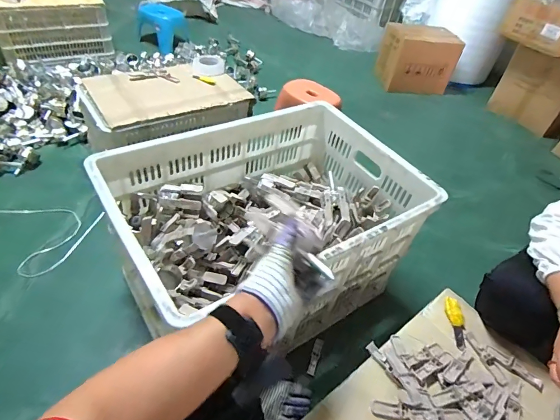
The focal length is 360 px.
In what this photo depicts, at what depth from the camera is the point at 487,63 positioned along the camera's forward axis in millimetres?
2379

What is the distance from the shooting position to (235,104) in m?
1.28

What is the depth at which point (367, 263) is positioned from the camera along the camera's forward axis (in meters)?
0.86

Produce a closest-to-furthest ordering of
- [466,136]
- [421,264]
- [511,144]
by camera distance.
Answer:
[421,264] → [511,144] → [466,136]

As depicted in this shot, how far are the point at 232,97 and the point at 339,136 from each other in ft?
1.47

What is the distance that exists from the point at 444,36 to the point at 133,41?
1.78 m

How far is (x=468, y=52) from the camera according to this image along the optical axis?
2426mm

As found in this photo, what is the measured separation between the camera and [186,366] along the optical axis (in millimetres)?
332

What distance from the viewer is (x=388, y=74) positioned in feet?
6.95

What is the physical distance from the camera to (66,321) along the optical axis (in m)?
0.92

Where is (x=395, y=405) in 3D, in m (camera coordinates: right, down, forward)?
(0.186, 0.317, 0.582)

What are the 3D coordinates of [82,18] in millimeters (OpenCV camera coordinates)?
(-1010, -976, 1833)

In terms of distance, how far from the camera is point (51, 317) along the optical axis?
2.967ft

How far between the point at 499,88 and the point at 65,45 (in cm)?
232.8

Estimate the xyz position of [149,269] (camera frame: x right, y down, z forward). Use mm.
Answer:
(-210, 95, 580)

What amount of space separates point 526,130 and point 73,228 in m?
2.24

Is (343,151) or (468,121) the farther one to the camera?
(468,121)

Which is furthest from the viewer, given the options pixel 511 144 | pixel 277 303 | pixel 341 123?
pixel 511 144

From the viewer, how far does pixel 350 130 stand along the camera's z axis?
1.03m

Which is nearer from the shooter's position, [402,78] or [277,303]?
[277,303]

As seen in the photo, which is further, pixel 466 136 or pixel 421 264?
pixel 466 136

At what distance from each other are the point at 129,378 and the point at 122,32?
225.4cm

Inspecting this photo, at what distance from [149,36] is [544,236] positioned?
233.7 centimetres
